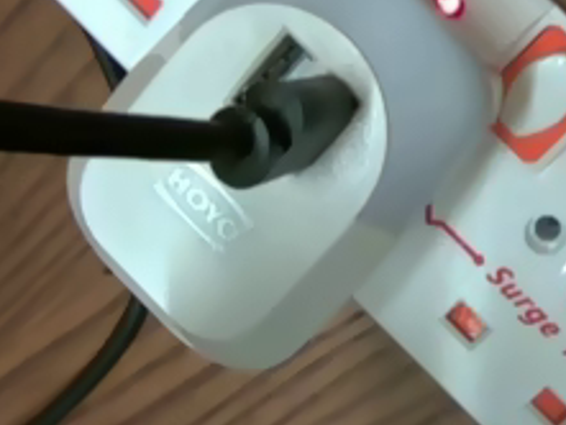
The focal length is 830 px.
What's the depth of pixel (344, 136) in this frame?
11.5 cm or so.
Does pixel (103, 285) appear closer to the camera than pixel (398, 88) in this picture? Write 1 for yes and 0 for no.
0
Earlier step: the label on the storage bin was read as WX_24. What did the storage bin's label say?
WX_24
Measure the straight-line distance from pixel (336, 16) to pixel (344, 136).
Somewhere around 1.7 cm.
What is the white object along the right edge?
A surge-protected power strip
how far the white adaptor near (211, 272) from pixel (85, 147)
Roughly 5.0 cm.
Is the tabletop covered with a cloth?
No, the wooden surface is bare.
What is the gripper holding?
No gripper is visible, so nothing can be seen being held.
